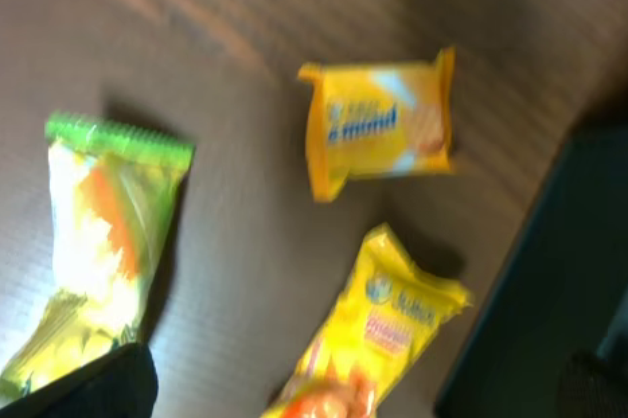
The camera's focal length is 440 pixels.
For someone standing opposite the camera and facing it, is the small yellow packet near column 381, row 114 to their left or right of the green packet near column 121, row 164?
Answer:
left
Making a two-panel strip of the green packet near column 121, row 164 and the small yellow packet near column 381, row 114 arranged as they are in the photo, which panel goes on the left, the small yellow packet near column 381, row 114 or the green packet near column 121, row 164?
Answer:
the green packet
